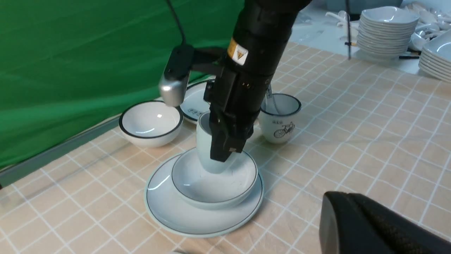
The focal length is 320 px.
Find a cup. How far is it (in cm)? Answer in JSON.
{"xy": [277, 122], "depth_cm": 54.5}
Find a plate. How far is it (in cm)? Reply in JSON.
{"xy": [193, 222], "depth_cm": 44.8}
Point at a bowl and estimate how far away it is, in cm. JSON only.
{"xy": [150, 120], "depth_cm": 61.3}
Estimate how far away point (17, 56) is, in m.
0.520
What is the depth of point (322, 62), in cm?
86.9
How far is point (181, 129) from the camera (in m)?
0.640
